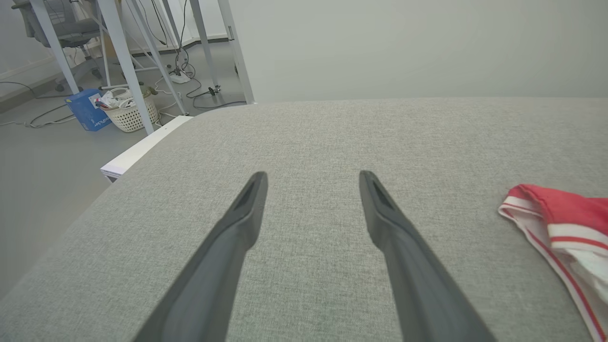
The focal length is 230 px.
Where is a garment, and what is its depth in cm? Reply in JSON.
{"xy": [560, 219], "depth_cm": 15.2}
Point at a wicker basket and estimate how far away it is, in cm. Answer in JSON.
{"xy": [125, 118], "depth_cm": 121.9}
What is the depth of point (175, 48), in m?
2.374
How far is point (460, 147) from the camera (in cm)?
25.3
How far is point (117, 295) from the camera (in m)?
0.178
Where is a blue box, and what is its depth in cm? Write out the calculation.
Pixel: (89, 114)
Endpoints: (80, 92), (97, 130)
Size in the image = √((97 - 80)² + (130 - 92)²) = 42 px
Real size ≈ 23.0 cm
Distance from the camera = focal length · real size / size in the image = 230 · 23.0 / 42 = 126.0 cm
